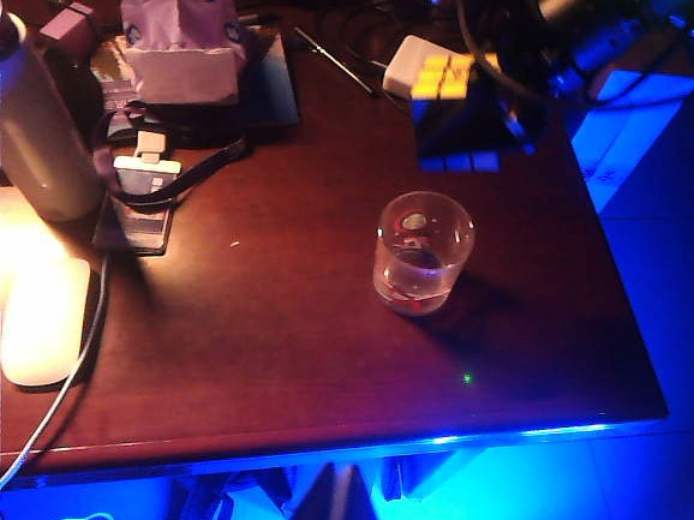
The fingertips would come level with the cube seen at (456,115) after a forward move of 10.7 inches.
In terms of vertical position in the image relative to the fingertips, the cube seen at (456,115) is further up.
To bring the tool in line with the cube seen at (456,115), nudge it right.
